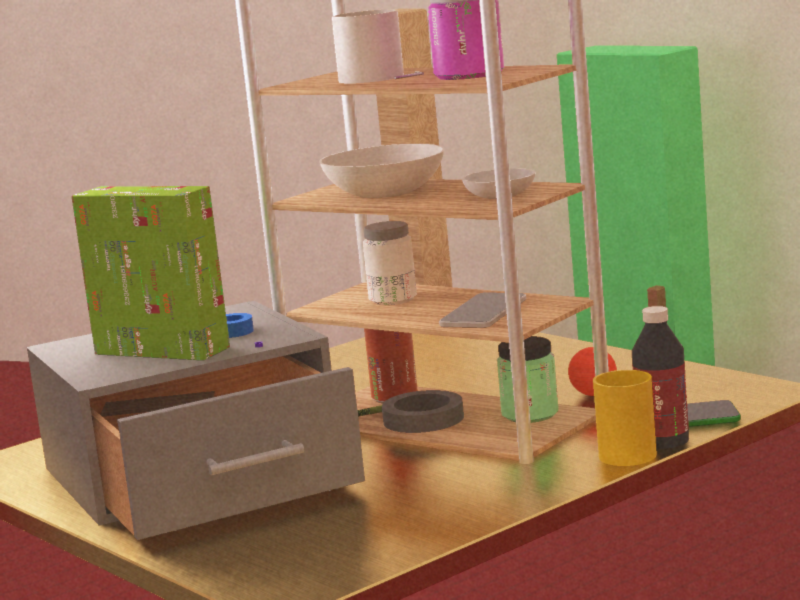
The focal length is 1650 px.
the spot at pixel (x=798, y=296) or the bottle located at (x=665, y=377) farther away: the spot at pixel (x=798, y=296)
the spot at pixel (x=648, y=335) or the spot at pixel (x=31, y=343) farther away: the spot at pixel (x=31, y=343)
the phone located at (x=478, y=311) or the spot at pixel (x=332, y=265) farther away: the spot at pixel (x=332, y=265)
